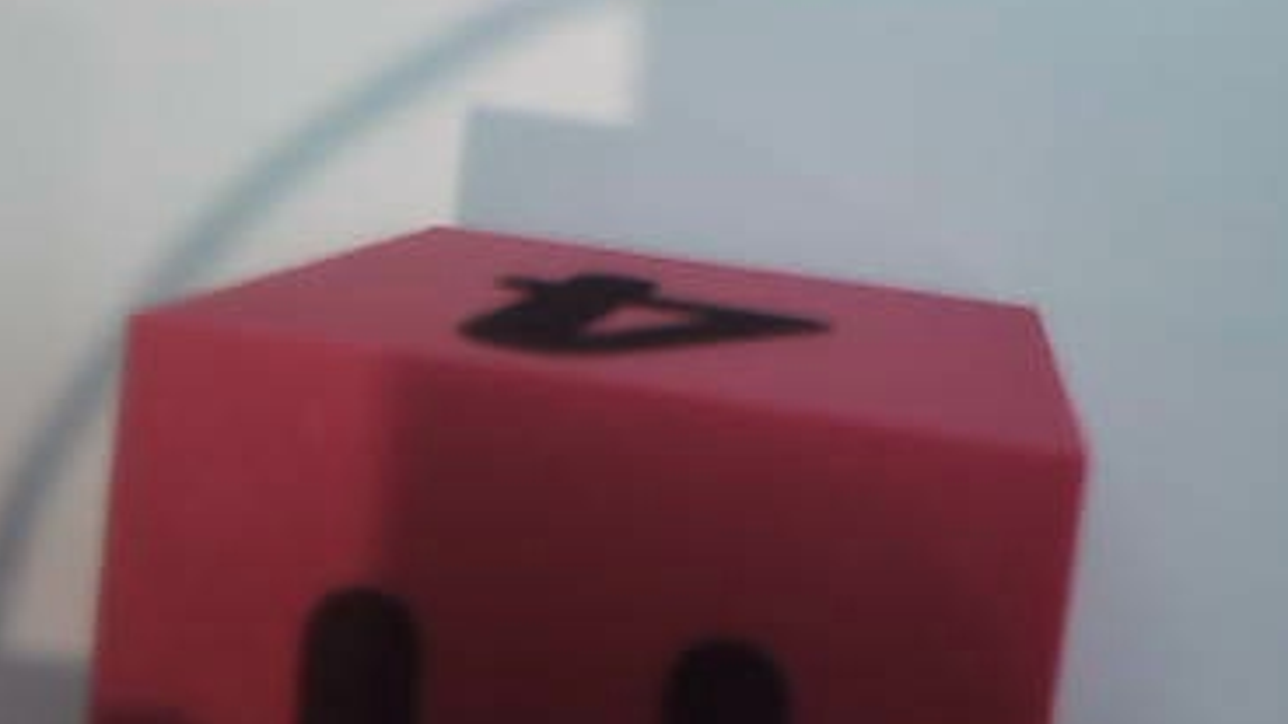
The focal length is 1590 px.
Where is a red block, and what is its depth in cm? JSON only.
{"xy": [673, 704], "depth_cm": 7.9}
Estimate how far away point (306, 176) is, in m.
0.142
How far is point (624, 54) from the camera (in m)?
0.137
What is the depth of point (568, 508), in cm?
8.0
